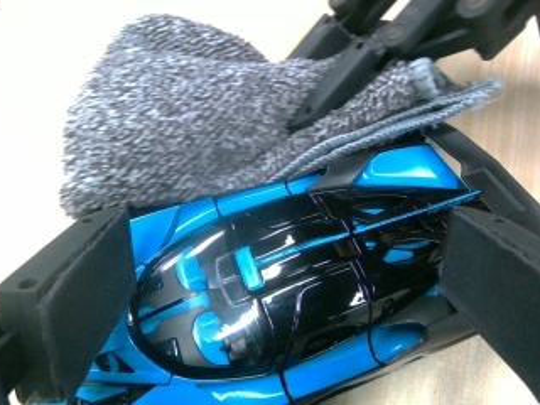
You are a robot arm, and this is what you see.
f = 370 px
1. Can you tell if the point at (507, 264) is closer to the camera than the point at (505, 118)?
yep
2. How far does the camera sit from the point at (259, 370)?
0.088 m
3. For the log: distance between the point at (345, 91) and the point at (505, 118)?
0.110 m
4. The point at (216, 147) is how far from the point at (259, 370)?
0.065 m
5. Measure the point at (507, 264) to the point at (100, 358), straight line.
0.087 m
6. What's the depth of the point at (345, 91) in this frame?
0.127 m
